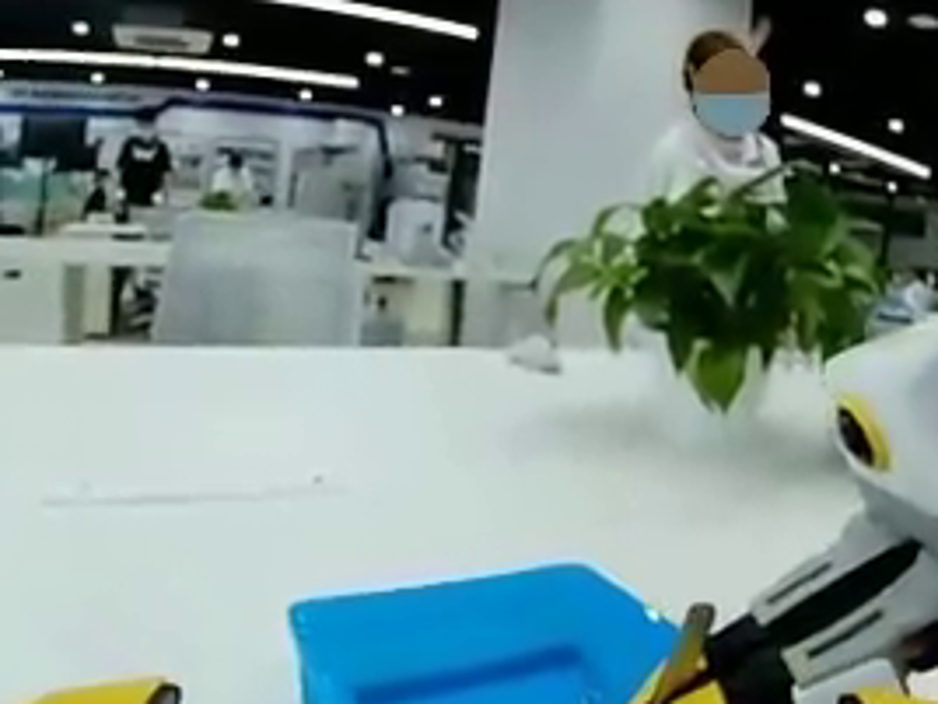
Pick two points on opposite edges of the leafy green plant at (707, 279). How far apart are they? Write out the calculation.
Actual span ≈ 21.5 cm
Endpoints: (667, 199), (756, 373)
Span in the image = √((756 − 667)² + (373 − 199)²) = 195 px
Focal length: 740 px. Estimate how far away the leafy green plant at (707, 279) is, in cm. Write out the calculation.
Depth = focal length × actual span ÷ span in the image = 740 × 21.5 ÷ 195 = 81.6 cm
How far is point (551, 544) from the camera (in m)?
0.545
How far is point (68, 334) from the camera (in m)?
2.342
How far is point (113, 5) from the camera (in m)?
4.189
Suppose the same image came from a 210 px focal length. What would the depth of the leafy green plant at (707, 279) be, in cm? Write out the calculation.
Depth = focal length × actual span ÷ span in the image = 210 × 21.5 ÷ 195 = 23.2 cm
